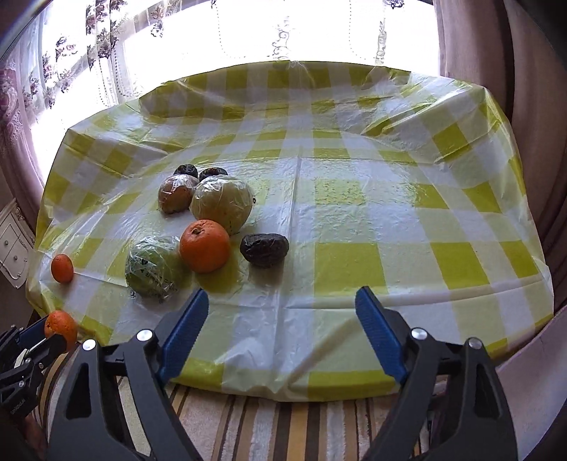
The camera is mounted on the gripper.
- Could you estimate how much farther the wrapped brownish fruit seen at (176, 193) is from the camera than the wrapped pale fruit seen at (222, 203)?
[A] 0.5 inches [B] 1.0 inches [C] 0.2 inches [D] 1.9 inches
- D
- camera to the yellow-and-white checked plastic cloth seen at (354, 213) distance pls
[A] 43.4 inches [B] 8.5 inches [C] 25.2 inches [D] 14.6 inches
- B
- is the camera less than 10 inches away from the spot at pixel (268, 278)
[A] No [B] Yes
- B
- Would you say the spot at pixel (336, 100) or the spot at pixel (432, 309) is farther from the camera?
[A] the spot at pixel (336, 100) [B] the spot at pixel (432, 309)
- A
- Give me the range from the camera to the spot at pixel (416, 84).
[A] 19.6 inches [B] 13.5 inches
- B
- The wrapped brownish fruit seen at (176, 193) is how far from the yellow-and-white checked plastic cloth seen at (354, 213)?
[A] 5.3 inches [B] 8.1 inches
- B
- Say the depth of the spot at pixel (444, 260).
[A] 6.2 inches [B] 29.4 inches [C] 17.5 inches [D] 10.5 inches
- A
